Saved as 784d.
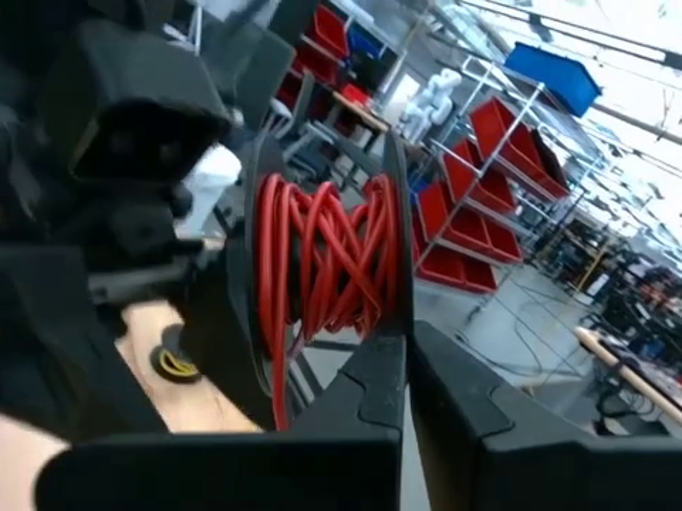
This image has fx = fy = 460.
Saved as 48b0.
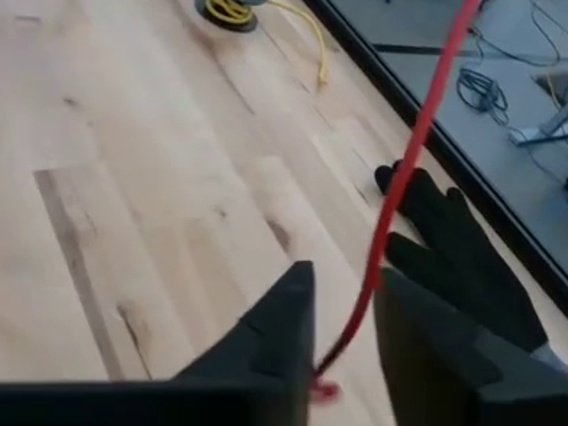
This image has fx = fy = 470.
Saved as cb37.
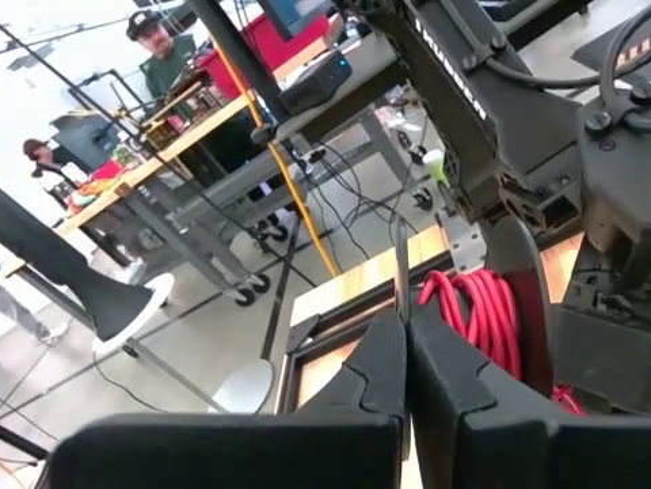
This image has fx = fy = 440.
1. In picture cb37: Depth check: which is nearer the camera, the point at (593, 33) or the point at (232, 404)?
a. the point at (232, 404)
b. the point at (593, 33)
a
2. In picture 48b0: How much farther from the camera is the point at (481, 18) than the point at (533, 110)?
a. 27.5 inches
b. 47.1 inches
a
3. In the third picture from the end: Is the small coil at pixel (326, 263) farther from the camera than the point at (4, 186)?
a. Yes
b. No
b
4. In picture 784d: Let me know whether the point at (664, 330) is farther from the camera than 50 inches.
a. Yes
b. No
a
